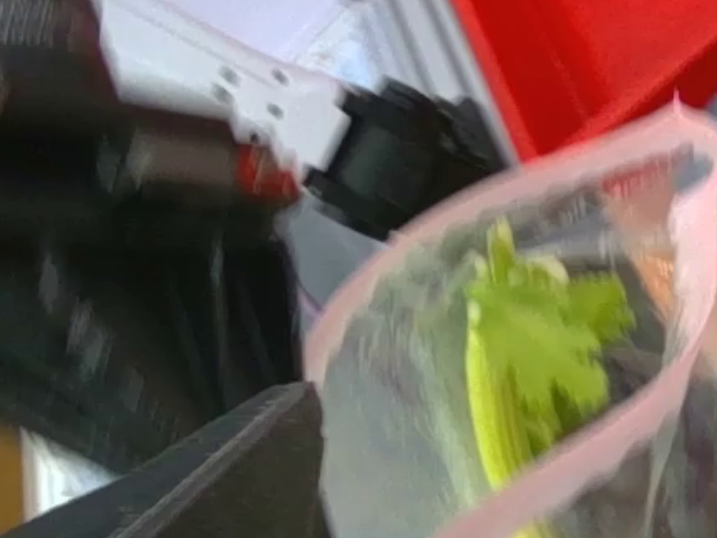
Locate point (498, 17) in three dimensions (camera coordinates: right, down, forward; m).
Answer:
(0.094, -0.164, 0.697)

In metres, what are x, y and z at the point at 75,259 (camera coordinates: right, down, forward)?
(-0.051, -0.002, 0.214)

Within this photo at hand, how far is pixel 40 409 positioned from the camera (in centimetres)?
22.7

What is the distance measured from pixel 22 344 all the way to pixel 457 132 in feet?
1.650

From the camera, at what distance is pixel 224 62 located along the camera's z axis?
593 millimetres

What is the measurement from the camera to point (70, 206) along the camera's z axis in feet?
0.689

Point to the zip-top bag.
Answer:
(568, 442)

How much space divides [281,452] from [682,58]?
0.456 m

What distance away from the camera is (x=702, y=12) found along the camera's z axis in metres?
0.635

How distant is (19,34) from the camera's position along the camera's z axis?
0.736 ft

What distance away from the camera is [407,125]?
2.042 ft

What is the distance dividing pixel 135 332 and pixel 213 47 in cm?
39.0

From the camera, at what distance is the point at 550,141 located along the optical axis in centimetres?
61.7

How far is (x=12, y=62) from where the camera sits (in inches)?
8.04
